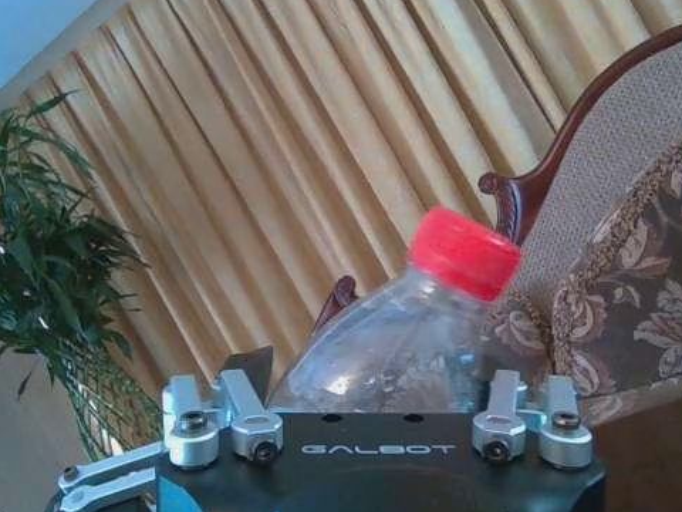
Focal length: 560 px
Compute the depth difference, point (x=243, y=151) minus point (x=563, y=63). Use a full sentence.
Along the optical axis, point (x=243, y=151) is offset behind point (x=563, y=63) by 40 cm.

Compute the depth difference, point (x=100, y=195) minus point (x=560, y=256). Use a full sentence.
Along the optical axis, point (x=100, y=195) is offset behind point (x=560, y=256) by 109 cm.

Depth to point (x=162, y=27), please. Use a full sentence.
Measured from the camera, point (x=162, y=27) is 233 cm away.

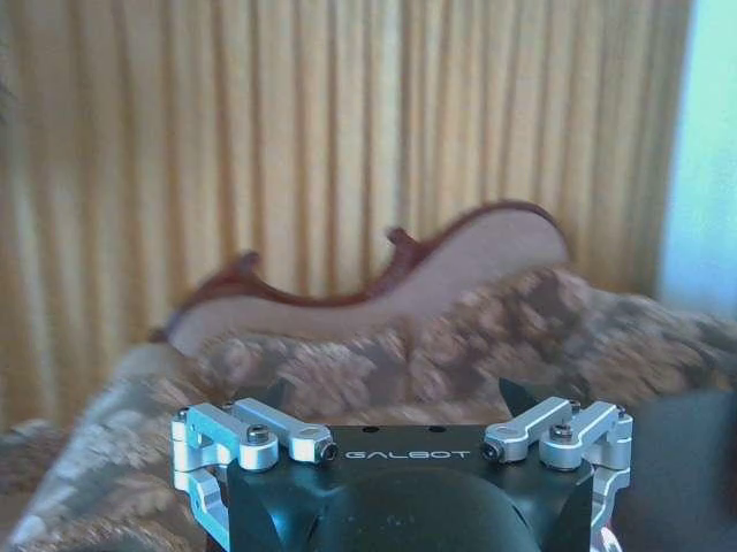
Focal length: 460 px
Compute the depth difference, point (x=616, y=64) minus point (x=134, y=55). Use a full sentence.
Along the optical axis, point (x=616, y=64) is offset behind point (x=134, y=55) by 71 cm.

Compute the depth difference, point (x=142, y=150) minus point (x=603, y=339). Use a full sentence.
Along the optical axis, point (x=142, y=150) is offset behind point (x=603, y=339) by 52 cm.

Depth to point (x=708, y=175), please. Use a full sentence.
Measured from the camera, point (x=708, y=175) is 207 cm away.

